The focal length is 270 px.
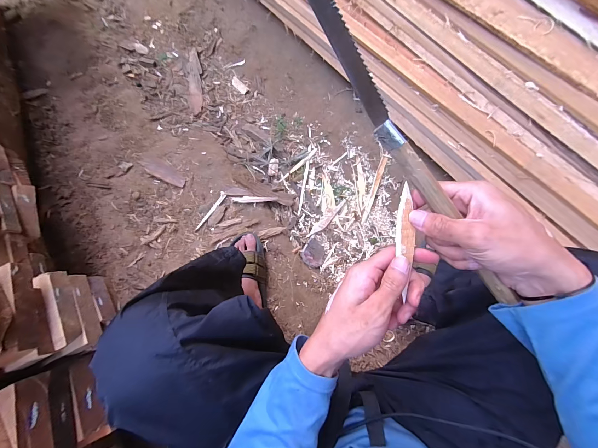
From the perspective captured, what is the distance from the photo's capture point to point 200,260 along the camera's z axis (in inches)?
18.05

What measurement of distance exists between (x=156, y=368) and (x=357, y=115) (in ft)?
2.618

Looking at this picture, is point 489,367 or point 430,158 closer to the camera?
point 489,367

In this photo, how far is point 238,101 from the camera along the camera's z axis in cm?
98.1

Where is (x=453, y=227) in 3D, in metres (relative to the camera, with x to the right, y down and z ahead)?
(0.142, 0.003, 0.253)

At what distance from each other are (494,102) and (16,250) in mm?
986

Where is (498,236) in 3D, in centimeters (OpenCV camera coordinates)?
(16.8, 1.1, 23.2)

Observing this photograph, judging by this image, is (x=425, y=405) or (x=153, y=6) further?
(x=153, y=6)

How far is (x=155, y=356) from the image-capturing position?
254 mm

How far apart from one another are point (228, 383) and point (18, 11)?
58.24 inches

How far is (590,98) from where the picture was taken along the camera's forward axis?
0.464m

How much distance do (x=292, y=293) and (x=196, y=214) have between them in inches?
14.52

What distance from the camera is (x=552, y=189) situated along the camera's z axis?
526mm

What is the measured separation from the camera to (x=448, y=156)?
65.1 centimetres

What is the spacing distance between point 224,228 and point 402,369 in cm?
55.0

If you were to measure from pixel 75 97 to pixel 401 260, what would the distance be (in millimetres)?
1216

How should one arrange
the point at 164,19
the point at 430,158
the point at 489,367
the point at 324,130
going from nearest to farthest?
the point at 489,367, the point at 430,158, the point at 324,130, the point at 164,19

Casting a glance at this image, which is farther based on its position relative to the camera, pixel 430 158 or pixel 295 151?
pixel 295 151

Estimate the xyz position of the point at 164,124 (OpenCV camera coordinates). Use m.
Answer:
(-0.469, -0.349, 0.959)

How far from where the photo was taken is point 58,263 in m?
0.764

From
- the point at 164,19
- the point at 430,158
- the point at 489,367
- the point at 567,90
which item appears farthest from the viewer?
the point at 164,19

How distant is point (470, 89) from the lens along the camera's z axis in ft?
1.902

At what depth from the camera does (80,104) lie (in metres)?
0.949
